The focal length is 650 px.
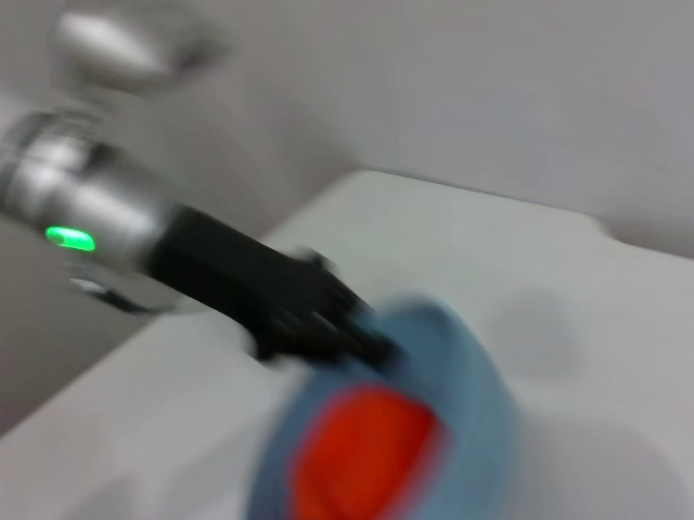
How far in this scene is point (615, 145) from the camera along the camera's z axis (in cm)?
48.8

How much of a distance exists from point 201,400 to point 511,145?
0.352 meters

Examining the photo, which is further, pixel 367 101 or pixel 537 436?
pixel 367 101

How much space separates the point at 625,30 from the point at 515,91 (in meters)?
0.115

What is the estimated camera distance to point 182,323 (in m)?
0.711

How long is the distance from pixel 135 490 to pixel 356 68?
1.457 feet

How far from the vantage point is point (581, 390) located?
1.324 ft

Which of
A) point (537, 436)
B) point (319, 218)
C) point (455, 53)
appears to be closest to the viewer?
point (537, 436)

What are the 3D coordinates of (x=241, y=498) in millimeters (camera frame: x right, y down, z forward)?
(-79, 166, 462)

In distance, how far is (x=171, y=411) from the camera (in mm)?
587

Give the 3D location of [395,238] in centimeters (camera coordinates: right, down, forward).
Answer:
(4.1, -2.3, 65.3)

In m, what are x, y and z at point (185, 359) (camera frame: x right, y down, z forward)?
(-0.166, 0.096, 0.650)

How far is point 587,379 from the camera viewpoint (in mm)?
409

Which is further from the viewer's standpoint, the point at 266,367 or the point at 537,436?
the point at 266,367

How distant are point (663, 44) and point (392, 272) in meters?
0.290

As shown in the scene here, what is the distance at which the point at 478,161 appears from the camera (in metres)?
0.625

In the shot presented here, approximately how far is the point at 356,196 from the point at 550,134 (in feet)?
0.947

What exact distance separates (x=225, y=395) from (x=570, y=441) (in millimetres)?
303

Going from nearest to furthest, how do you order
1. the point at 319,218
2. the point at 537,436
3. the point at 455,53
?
1. the point at 537,436
2. the point at 455,53
3. the point at 319,218

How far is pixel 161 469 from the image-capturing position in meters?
0.528

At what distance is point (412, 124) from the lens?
2.178 feet

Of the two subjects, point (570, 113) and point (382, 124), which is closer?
point (570, 113)

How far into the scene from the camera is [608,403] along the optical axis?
1.274 feet
